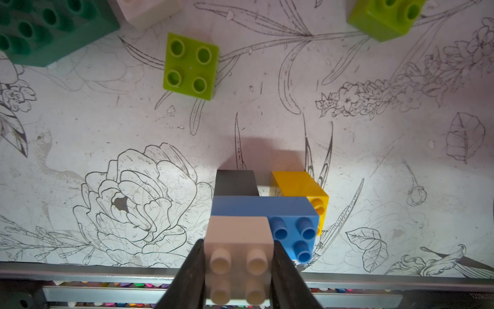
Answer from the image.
Move the end effector until it points at the lime brick at (191, 59) — how far in each direction, sideways and vertical?
=> left 3.0 centimetres, then up 8.7 centimetres
Needed: the hand-frame displacement taking the fingertips to the small white brick at (239, 243).
=> left 0.0 centimetres, then up 2.0 centimetres, then back 1.2 centimetres
Please estimate how far the lime brick at (191, 59) lies ahead of the gripper tips along its pointing axis.
=> 5.7 centimetres
Please give the horizontal and the vertical move that line up the jaws with the long dark green plastic brick at (45, 28).
=> left 11.3 centimetres, then up 10.3 centimetres
What forward distance along the gripper's axis separates the fingertips from the long dark green plastic brick at (45, 28)?
=> 5.8 centimetres
